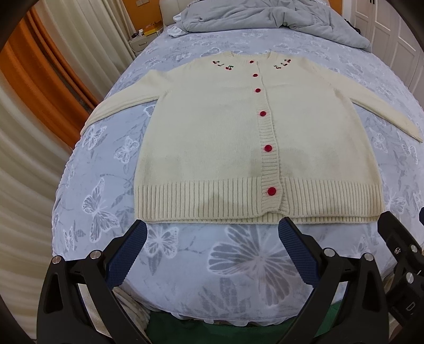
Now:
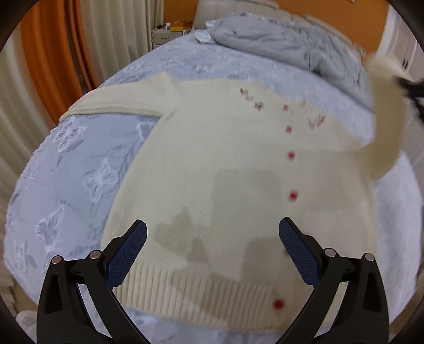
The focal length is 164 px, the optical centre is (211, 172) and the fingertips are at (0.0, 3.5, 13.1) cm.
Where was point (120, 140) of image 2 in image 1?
[135, 122]
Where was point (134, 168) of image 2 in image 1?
[148, 132]
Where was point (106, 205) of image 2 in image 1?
[134, 162]
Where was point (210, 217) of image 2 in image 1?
[207, 144]
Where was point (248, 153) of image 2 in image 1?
[225, 100]
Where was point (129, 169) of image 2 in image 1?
[145, 134]
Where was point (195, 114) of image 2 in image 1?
[182, 89]
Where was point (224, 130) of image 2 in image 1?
[204, 91]
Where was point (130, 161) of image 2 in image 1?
[145, 130]
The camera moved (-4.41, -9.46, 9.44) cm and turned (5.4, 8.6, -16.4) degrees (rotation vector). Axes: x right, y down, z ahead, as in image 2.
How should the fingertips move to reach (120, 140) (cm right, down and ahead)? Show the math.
Match in image 1: (135, 122)
Lens distortion: too large to triangulate
Depth by eye: about 27.0 cm
Right of the camera: about -16.9 cm
Down from the camera: about -6.1 cm
Offset = (right, down, depth) - fingertips = (-16.9, -6.1, 27.0) - (0.0, 3.5, 13.1) = (-16.9, -9.6, 13.9) cm
Between the fingers? no
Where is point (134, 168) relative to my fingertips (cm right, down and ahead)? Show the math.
Match in image 1: (148, 132)
Lens distortion: too large to triangulate
Depth by eye: about 22.7 cm
Right of the camera: about -11.5 cm
Down from the camera: about -0.7 cm
Offset = (right, down, depth) - fingertips = (-11.5, -0.7, 22.7) - (0.0, 3.5, 13.1) = (-11.5, -4.2, 9.6) cm
Between the fingers? no
